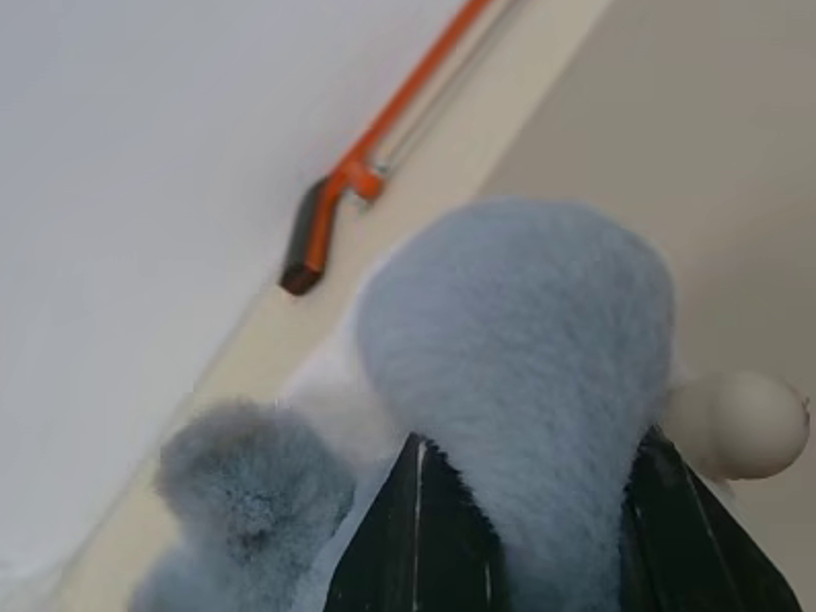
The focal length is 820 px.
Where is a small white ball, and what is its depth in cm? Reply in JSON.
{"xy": [740, 424], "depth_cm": 9.1}
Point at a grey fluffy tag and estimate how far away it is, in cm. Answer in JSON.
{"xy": [518, 327], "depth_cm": 8.1}
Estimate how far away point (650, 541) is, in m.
0.068
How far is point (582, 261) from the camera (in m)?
0.086
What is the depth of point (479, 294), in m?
0.084
